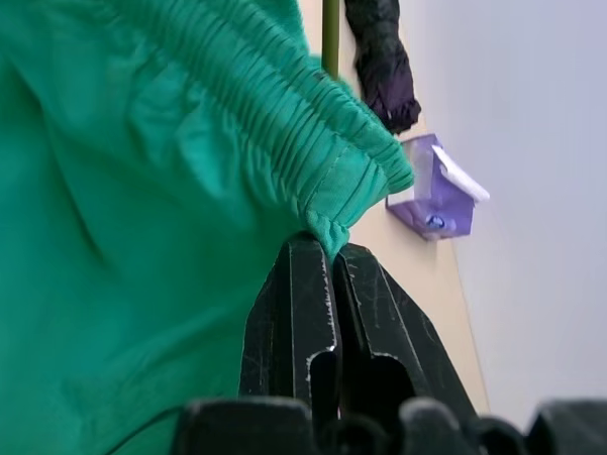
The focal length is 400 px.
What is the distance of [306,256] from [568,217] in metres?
0.552

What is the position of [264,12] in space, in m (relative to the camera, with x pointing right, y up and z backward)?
(-0.009, 0.049, -0.091)

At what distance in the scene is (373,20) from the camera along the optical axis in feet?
1.582

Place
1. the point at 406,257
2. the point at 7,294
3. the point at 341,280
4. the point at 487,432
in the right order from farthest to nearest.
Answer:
the point at 406,257
the point at 7,294
the point at 341,280
the point at 487,432

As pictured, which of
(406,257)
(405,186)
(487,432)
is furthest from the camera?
(406,257)

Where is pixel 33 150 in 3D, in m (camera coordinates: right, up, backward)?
(-0.110, 0.031, -0.159)

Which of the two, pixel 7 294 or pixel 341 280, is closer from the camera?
pixel 341 280

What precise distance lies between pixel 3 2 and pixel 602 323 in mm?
629

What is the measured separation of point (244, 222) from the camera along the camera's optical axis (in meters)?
0.101

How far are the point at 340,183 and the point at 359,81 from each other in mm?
442

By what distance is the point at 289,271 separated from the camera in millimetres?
71

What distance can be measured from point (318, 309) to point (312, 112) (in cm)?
4.6

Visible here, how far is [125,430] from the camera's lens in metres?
0.159

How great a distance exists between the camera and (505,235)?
1.835ft

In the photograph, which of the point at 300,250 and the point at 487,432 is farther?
the point at 300,250

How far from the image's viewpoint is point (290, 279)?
0.069 meters

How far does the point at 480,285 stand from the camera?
1.928ft

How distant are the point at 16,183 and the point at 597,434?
0.191 m

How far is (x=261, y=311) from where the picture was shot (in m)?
0.067

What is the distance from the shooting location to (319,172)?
89 mm

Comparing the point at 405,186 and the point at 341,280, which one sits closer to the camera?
the point at 341,280

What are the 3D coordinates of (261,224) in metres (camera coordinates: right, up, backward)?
(-0.011, 0.001, -0.100)
